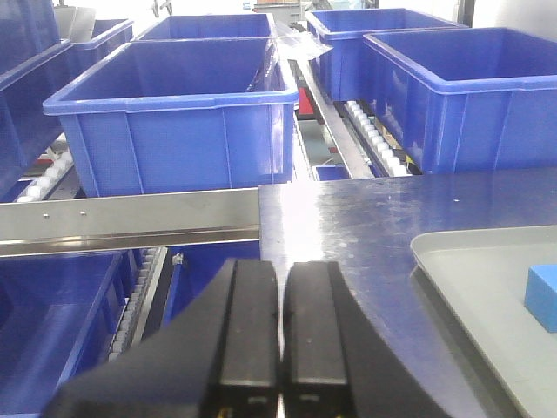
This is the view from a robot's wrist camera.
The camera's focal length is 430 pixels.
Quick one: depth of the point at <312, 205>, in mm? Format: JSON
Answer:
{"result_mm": 555}
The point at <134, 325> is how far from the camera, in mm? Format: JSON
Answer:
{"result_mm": 1233}
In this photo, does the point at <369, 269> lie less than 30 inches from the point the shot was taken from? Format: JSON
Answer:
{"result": true}
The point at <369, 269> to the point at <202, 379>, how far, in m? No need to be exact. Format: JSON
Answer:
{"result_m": 0.37}
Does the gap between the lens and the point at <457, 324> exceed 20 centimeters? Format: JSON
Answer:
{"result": true}
